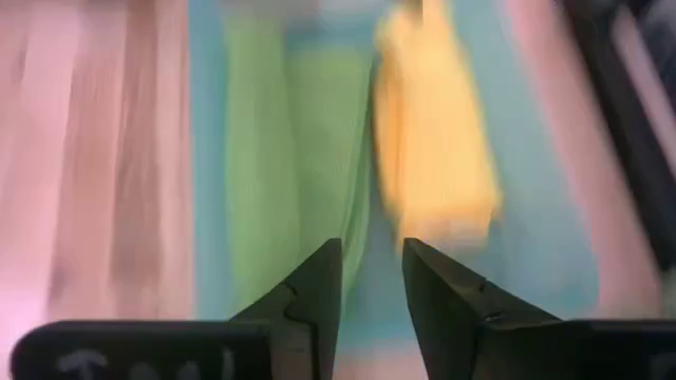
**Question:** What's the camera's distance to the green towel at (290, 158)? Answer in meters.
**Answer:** 0.236 m.

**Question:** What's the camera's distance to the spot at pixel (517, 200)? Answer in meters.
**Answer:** 0.230 m.

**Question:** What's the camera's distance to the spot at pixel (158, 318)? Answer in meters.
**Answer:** 0.221 m.

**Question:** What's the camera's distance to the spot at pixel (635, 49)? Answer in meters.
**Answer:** 0.250 m.

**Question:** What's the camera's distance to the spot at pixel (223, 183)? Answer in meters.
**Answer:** 0.246 m.

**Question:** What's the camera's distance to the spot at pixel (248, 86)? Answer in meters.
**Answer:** 0.249 m.

